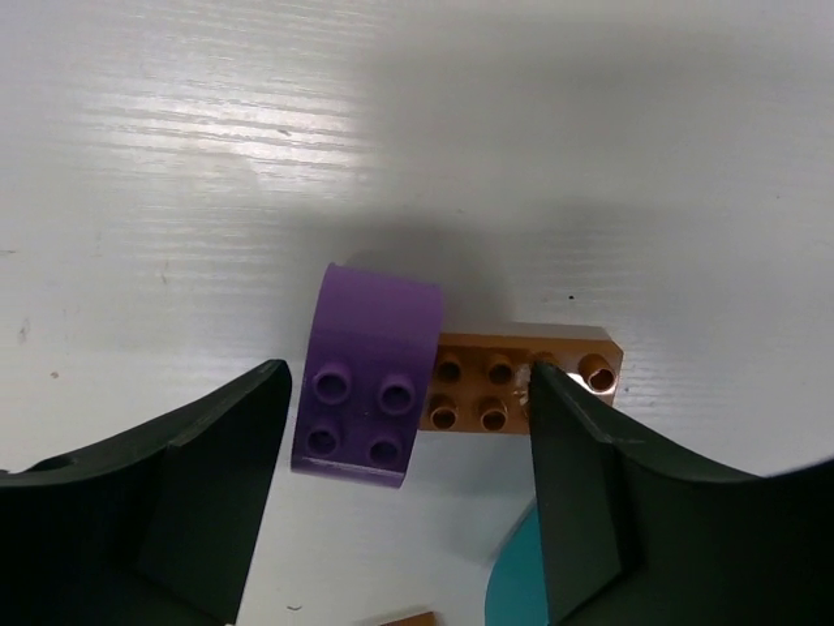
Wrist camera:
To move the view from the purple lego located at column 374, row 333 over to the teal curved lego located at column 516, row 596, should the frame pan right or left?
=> Right
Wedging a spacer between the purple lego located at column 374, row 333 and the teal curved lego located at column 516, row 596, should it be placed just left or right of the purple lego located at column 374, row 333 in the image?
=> Right
